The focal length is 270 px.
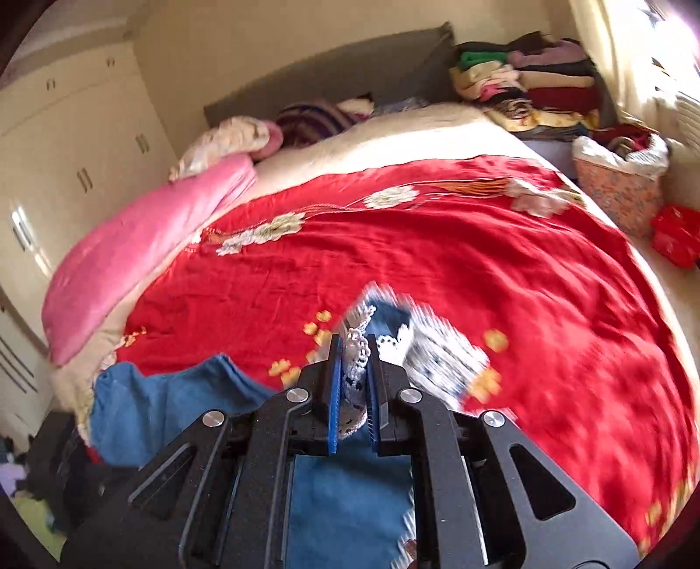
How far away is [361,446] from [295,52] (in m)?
2.437

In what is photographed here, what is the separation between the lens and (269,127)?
1.334 metres

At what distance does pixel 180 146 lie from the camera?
2234mm

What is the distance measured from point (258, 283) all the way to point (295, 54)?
2.193m

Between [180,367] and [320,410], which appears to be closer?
[320,410]

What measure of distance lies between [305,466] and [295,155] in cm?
129.3

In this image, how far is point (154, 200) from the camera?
82.3 cm

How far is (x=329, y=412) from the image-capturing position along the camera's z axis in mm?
74

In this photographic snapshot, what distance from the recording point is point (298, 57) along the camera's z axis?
159.1cm

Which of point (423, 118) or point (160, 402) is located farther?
point (423, 118)

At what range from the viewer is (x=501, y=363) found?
0.189m

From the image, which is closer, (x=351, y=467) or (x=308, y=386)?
(x=308, y=386)

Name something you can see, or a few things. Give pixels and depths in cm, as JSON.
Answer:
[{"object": "red bedspread", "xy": [502, 262], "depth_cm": 26.6}, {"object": "pink quilt", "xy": [145, 244], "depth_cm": 66.7}]

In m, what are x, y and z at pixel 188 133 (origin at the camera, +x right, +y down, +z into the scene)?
(-1.661, -1.507, 2.121)

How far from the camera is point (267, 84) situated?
65.91 inches

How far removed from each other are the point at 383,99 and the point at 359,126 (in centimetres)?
54.5

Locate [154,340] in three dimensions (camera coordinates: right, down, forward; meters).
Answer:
(-0.340, 0.106, 0.371)

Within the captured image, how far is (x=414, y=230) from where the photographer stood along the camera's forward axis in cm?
36.7
